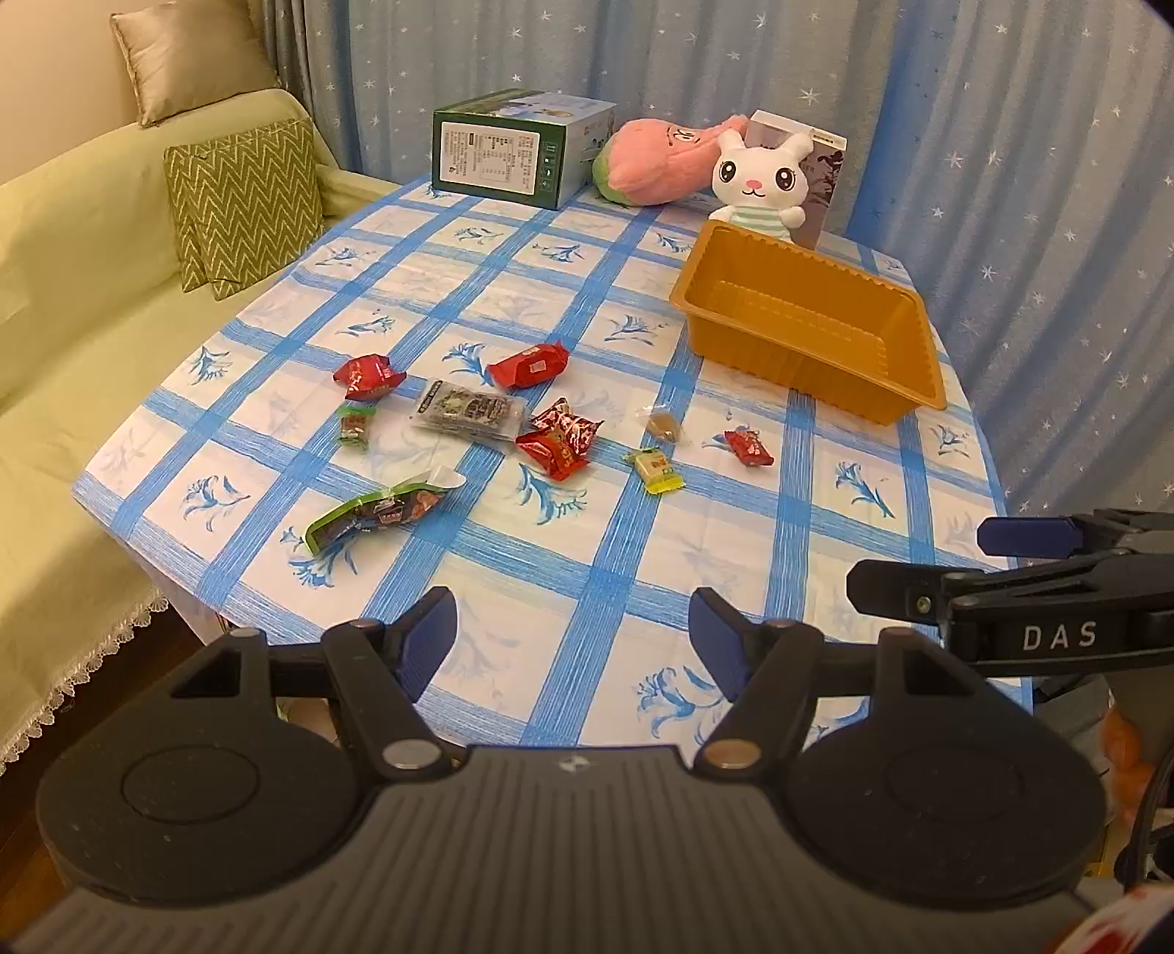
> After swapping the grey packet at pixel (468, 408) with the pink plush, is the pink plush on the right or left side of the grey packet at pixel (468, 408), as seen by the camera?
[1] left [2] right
1
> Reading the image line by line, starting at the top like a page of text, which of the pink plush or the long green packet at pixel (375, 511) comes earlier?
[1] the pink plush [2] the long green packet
1
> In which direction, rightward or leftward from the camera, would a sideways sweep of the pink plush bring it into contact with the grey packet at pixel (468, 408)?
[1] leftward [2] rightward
1
